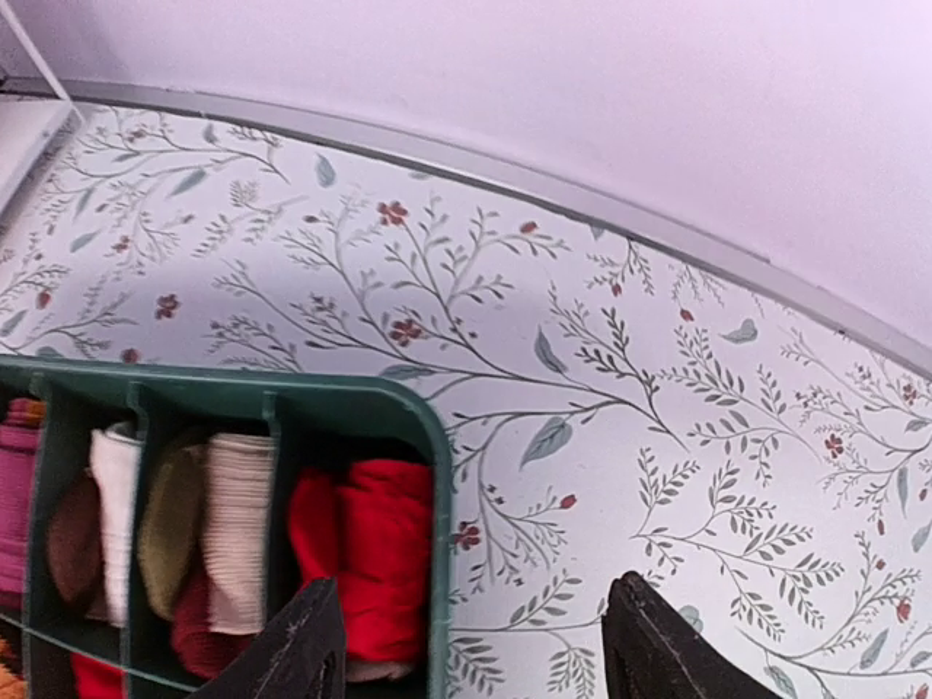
1. Is the claw currently positioned right of the green divided tray at column 85, row 393?
Yes.
2. Estimate from the photo: is the red fabric at column 98, row 680 more than 100 mm from the gripper's fingertips in a straight line?
Yes.
